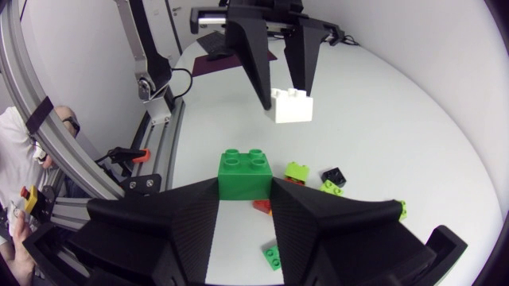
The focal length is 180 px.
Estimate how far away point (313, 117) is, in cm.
40.2
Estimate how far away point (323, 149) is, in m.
0.331
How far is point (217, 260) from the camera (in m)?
0.212
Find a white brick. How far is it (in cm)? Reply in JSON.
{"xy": [290, 106], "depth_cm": 13.1}
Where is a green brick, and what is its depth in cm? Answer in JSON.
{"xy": [246, 172], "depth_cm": 10.3}
